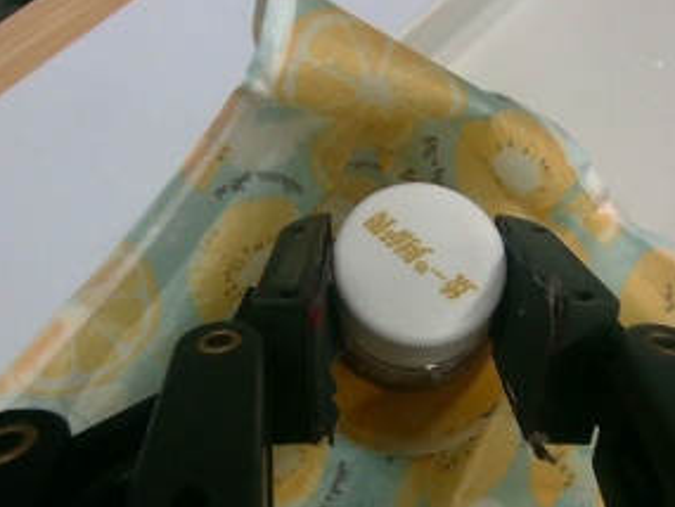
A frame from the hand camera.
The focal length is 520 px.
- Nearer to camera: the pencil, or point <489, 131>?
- I can't tell, because I don't see any pencil.
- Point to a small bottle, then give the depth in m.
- <415, 349>, 0.09 m
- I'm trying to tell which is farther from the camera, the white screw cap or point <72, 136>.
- Of the white screw cap and point <72, 136>, the one with the larger depth is point <72, 136>.
